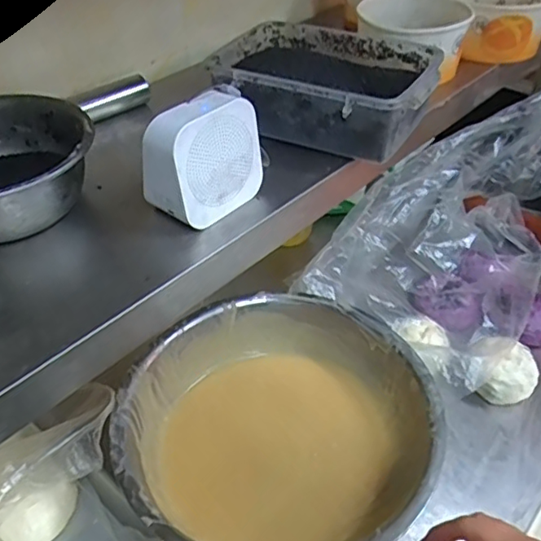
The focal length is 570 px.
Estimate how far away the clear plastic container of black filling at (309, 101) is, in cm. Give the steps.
Edges: (205, 59), (428, 99)
True size ~ 23.3 cm
Apparent size = sqrt((428 - 205)**2 + (99 - 59)**2) = 227 px
Distance = focal length * true size / apparent size = 570 * 23.3 / 227 = 58.5 cm
